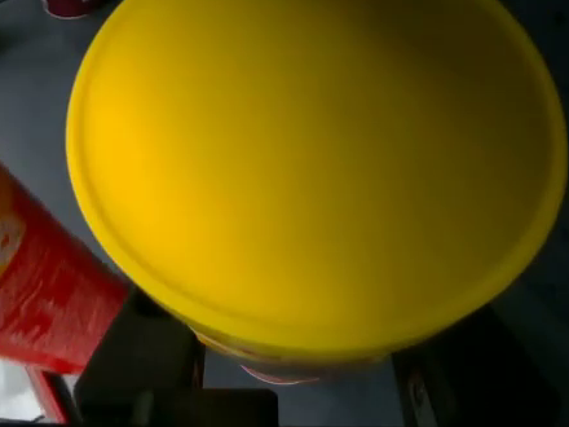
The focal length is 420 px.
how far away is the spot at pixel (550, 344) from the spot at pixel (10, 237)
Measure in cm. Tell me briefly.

About 31.8 centimeters apart.

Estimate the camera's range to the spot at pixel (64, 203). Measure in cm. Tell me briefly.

It's roughly 31.4 centimeters from the lens.

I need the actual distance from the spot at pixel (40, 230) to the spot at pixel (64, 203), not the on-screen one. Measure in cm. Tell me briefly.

Close to 20.2 centimeters.

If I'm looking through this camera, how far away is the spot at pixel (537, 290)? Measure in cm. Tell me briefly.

Close to 30.5 centimeters.

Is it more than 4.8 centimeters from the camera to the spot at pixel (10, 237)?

Yes

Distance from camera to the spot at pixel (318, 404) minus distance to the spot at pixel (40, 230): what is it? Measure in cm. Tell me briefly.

The spot at pixel (318, 404) sits 13.0 centimeters further back.

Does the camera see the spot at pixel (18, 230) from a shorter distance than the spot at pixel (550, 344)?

Yes

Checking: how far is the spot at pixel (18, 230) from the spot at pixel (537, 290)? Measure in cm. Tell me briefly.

Estimated: 31.7 centimeters.

